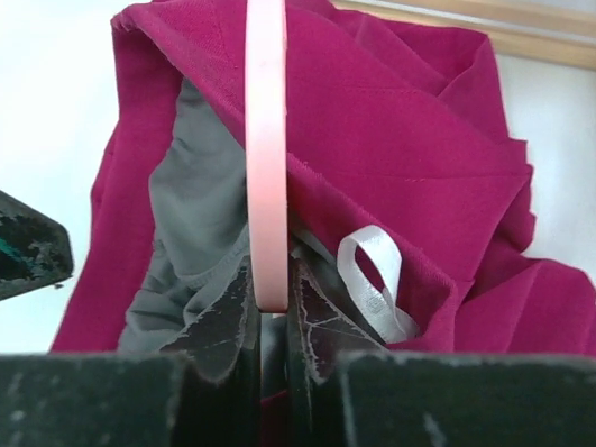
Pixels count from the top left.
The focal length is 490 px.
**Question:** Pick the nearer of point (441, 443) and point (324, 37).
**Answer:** Point (441, 443) is closer to the camera.

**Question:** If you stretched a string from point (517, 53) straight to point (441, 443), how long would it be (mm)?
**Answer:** Close to 405 millimeters.

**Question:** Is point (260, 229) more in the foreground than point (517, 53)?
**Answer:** yes

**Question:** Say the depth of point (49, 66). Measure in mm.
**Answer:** About 341 millimeters from the camera.

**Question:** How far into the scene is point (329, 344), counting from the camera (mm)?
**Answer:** Its depth is about 82 millimeters.

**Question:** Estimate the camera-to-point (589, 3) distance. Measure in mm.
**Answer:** Estimated at 412 millimeters.

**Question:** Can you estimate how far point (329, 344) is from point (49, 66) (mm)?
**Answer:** My estimate is 346 millimeters.

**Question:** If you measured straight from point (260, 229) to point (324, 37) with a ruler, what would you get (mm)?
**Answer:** The distance is about 137 millimeters.

